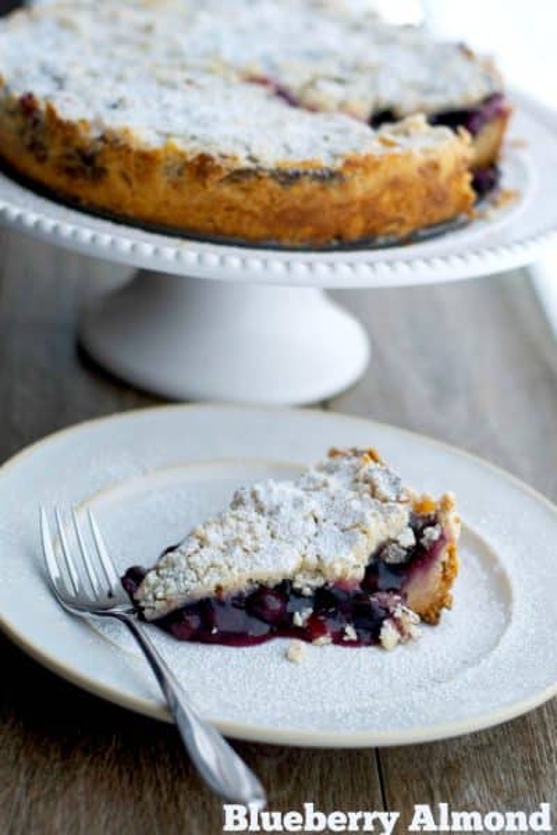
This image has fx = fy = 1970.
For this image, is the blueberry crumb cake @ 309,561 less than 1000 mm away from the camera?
Yes.
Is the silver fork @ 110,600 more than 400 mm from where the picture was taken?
Yes.
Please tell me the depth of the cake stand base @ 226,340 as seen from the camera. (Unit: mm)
It's about 986 mm away.
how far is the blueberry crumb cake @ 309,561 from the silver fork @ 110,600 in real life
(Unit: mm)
My estimate is 74 mm.
